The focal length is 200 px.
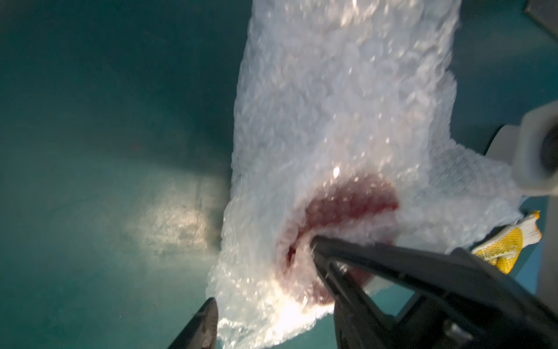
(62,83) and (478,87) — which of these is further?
(478,87)

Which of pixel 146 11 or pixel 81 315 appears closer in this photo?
pixel 146 11

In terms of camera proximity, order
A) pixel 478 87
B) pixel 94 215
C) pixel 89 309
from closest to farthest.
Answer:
pixel 94 215, pixel 89 309, pixel 478 87

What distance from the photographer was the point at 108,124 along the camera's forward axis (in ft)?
0.394

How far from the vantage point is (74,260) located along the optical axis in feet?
0.453

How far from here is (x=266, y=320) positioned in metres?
0.118

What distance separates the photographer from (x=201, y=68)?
0.127 meters

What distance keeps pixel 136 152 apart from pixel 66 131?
0.035 metres

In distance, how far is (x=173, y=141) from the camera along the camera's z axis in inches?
5.32

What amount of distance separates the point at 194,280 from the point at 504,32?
389 millimetres

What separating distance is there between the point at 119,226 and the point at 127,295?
0.204 feet

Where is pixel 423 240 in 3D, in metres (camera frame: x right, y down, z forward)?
(0.085, 0.033, 0.112)

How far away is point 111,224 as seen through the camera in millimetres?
139

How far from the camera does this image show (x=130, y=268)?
0.153 metres

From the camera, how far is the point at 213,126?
140 mm

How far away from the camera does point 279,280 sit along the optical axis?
0.102 meters

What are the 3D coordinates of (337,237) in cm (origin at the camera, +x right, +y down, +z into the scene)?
(3.7, 3.3, 11.7)

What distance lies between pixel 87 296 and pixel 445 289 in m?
0.232

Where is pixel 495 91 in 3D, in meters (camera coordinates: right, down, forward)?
(0.257, -0.096, 0.228)

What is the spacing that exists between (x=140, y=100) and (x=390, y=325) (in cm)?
17.8

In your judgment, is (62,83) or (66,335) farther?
(66,335)

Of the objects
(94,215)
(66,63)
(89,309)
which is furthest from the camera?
(89,309)

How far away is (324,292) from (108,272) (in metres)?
0.161
